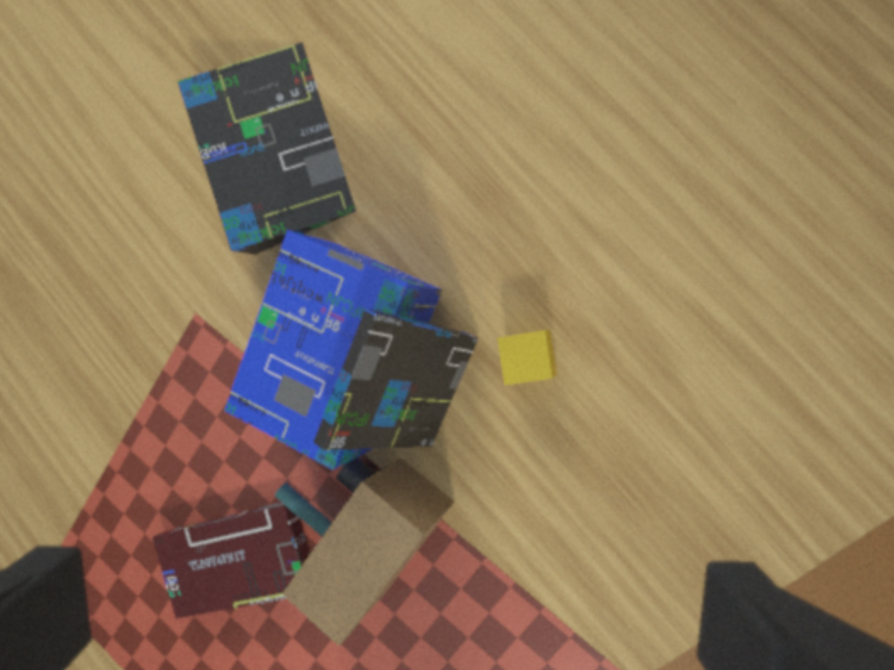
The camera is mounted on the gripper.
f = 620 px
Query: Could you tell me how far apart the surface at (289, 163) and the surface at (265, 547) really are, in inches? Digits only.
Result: 10.8
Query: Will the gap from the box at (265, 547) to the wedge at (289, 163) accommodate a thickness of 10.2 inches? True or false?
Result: false
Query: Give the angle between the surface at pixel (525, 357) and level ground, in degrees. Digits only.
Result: 0
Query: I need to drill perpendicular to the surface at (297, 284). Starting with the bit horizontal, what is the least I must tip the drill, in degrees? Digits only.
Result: 90
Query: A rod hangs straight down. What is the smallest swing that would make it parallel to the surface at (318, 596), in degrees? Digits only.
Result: 90
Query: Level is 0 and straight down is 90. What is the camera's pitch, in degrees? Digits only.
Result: 74
